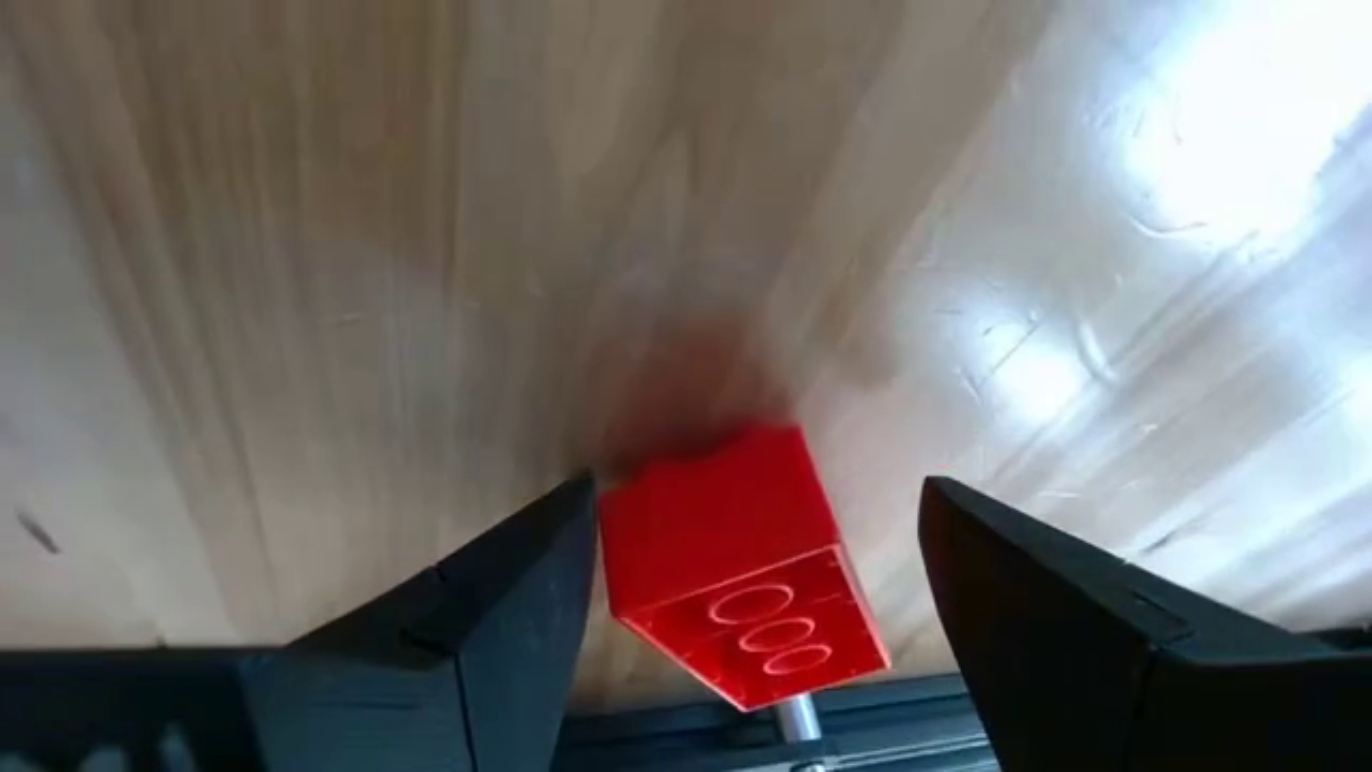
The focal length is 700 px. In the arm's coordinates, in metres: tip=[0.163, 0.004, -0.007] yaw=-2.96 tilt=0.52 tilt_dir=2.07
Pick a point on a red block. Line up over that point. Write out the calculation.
Red block: at (736, 590)
Going straight down, the gripper lands at: (765, 505)
Offset right in the picture ≈ -0.007 m
Offset up in the picture ≈ -0.001 m
Picture right, in the arm's axes = (cos(yaw), sin(yaw)) = (cos(-2.96), sin(-2.96)) = (-0.984, -0.181)
Picture up, in the arm's axes = (-sin(yaw), cos(yaw)) = (0.181, -0.984)
Move = offset right × picture right + offset up × picture up = -0.007 × (-0.984, -0.181) + (-0.001) × (0.181, -0.984) = (0.007, 0.002) m
Target = tip + move = (0.163, 0.004) + (0.007, 0.002) = (0.170, 0.006) m
Distance to move = √(0.007² + 0.002²) = 0.007 m
Already lined up (within 0.02 m)? 0.007 < 0.02, so yes
